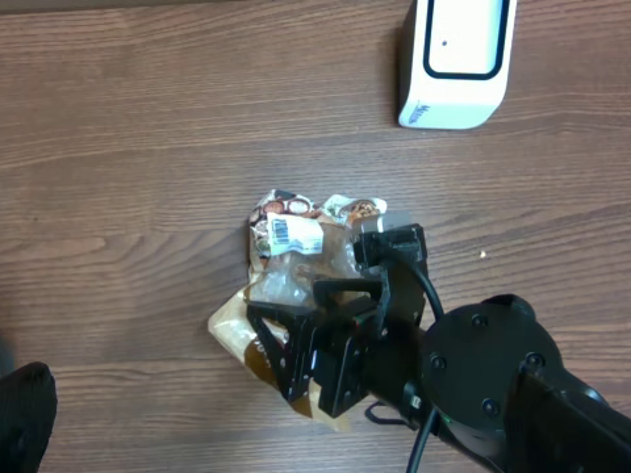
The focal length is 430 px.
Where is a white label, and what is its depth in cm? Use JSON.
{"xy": [296, 234], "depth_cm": 38.6}
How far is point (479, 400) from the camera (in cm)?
17.3
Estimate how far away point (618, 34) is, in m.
0.462
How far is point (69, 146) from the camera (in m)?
0.441
